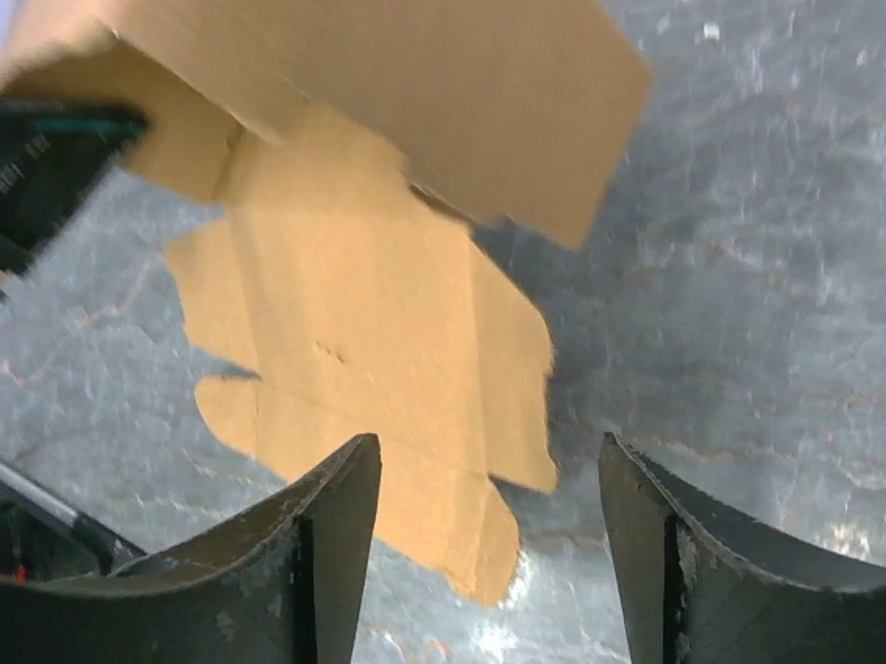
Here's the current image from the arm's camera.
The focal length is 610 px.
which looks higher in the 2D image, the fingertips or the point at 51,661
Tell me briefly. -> The fingertips are higher in the 2D image.
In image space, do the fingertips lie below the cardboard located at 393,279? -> Yes.
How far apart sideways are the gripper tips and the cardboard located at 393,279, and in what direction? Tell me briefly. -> Estimate: 0.035 m to the left.
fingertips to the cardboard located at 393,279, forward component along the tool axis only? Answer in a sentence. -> I'd say 0.093 m.
